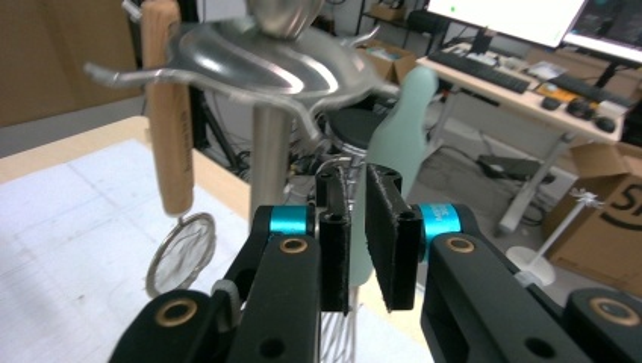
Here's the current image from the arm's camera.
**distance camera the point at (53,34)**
Around 162.4 cm.

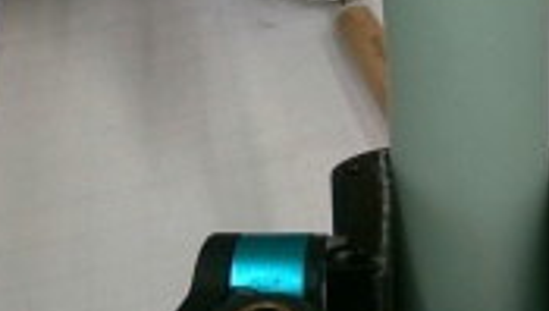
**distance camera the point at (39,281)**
Around 29.3 cm.

